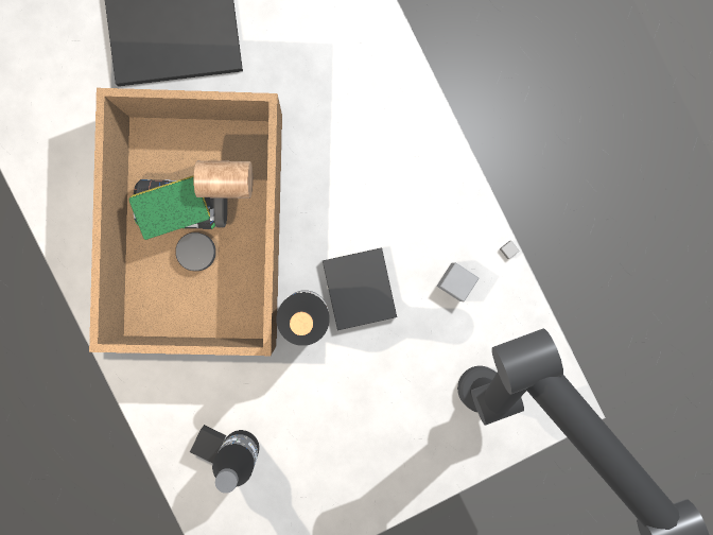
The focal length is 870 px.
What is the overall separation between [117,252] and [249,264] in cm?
21.1

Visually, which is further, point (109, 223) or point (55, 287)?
point (55, 287)

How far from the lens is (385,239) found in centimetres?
142.8

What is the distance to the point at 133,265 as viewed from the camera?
140.6 cm

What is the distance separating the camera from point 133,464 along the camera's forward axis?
212.9 cm

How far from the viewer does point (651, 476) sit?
7.173ft

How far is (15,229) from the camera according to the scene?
2.121 m

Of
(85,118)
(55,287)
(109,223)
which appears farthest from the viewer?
(55,287)

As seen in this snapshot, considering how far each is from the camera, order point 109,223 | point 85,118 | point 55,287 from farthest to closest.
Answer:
point 55,287 → point 85,118 → point 109,223

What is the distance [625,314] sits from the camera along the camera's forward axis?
2186 mm

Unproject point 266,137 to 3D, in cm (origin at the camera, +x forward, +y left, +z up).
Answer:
(141.8, 14.7, 21.3)

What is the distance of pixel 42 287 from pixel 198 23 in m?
0.995

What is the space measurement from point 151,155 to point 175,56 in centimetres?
16.4

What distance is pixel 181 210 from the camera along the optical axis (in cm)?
130.9

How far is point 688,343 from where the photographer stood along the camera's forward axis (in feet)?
7.194

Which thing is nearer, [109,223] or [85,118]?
[109,223]

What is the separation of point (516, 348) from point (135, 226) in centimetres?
72.1

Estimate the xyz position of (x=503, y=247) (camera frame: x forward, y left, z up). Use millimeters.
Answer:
(1421, -241, 32)

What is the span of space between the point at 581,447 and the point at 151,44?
35.92 inches

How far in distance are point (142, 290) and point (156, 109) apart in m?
0.292

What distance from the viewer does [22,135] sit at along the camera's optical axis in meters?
1.403

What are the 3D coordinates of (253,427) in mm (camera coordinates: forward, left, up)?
(1416, 170, -262)
